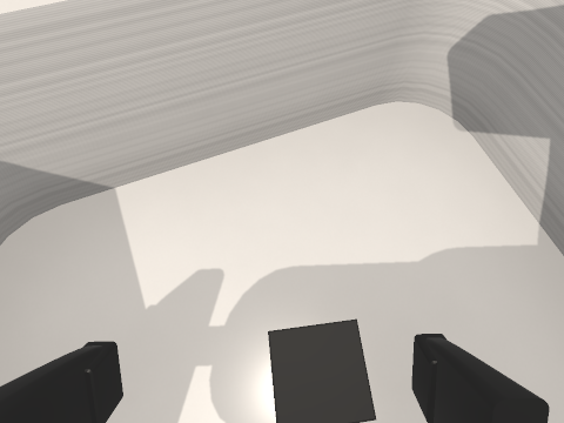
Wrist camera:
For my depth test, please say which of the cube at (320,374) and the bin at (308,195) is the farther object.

The bin

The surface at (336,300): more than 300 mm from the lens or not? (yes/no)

No

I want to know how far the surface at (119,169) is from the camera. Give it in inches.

Roughly 6.0 in

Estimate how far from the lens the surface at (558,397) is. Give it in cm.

Roughly 12.4 cm

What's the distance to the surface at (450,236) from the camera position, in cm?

Roughly 15.1 cm

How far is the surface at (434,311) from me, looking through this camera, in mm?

Roughly 138 mm

